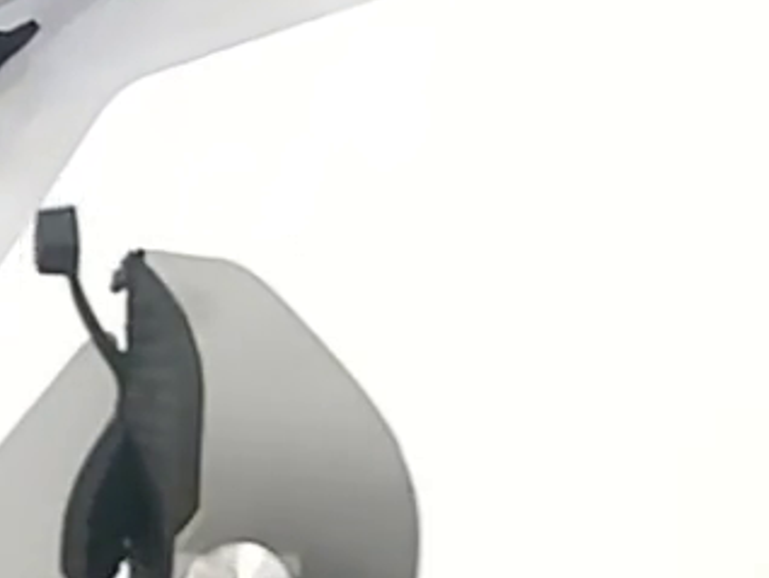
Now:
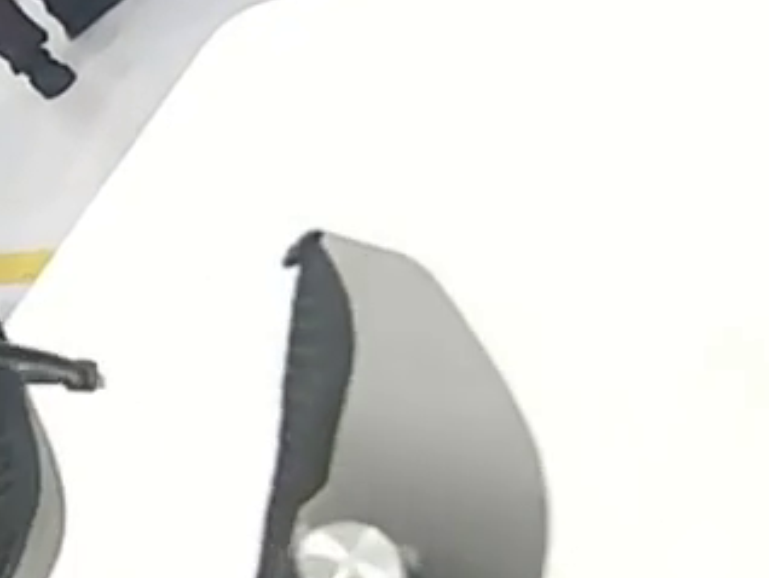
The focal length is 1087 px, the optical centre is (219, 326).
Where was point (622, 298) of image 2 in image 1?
[484, 375]
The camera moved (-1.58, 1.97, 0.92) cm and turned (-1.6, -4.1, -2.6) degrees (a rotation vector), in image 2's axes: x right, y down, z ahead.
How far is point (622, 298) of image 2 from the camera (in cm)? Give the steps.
Match in image 1: (484, 375)
Lens distortion: small
Corrected for the turn = (484, 375) rotated by (1.6, 4.1, 2.6) degrees = (566, 359)
Disparity in y = 359 - 298 = 61 px
Pixels from centre = 359 - 326 = 33 px
Depth = (focal length * move down - pixels from centre * move ahead) / disparity = (1087 * 1.97 - 33 * 0.92) / 61 = (2141.39 - 30.36) / 61 = 2111.03 / 61 = 34.6 cm
